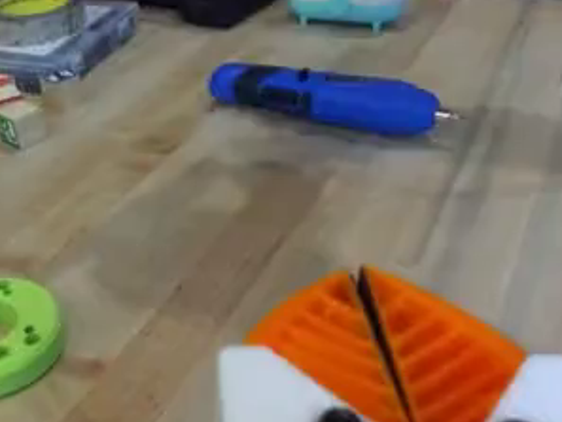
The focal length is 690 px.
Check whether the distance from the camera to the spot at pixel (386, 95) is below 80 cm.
yes
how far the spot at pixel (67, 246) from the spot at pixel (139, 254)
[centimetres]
5.5 cm
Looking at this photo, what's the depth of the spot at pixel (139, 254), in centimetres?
47.1 cm
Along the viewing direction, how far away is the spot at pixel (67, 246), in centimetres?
47.8 cm
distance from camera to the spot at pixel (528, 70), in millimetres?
721 mm
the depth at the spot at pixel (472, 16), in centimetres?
85.1 cm
